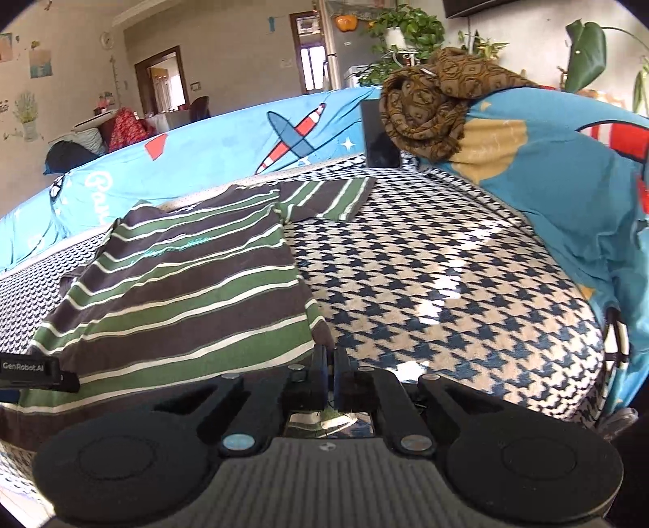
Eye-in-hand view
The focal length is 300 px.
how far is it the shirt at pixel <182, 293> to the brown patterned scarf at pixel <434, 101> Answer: approximately 405 mm
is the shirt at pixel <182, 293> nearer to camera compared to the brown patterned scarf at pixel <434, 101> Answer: yep
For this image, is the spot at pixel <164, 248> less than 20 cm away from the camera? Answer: nope
